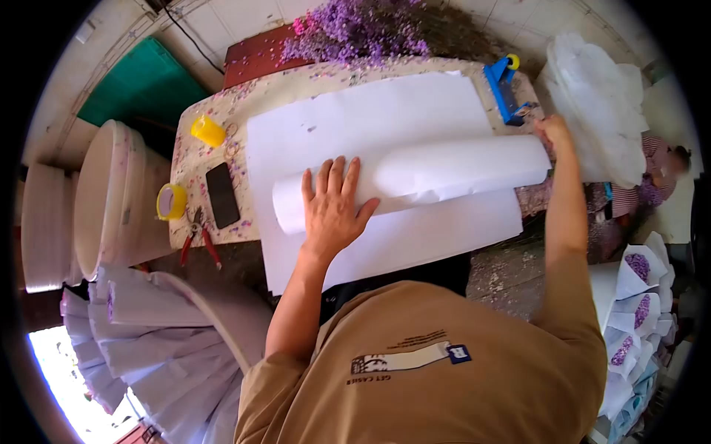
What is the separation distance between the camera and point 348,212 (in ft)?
1.20

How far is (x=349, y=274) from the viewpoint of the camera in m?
0.49

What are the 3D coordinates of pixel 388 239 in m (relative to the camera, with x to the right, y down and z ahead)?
(0.055, 0.020, 0.497)

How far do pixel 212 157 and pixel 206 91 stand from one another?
551mm

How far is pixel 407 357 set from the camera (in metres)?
0.23

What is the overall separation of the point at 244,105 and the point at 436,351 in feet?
2.33

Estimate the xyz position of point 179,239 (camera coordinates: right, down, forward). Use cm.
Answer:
(-53.7, 2.4, 50.6)

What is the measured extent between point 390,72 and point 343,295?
58.0cm

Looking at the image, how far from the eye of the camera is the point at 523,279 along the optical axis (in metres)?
1.10

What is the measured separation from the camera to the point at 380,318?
33.0 cm

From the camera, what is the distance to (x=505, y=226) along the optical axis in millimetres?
478

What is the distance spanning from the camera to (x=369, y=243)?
1.639 ft

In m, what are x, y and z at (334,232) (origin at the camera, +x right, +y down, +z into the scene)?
(-0.046, 0.002, 0.359)

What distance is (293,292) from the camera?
1.148 ft

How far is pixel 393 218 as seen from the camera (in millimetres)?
504

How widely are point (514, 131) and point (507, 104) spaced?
0.266 ft
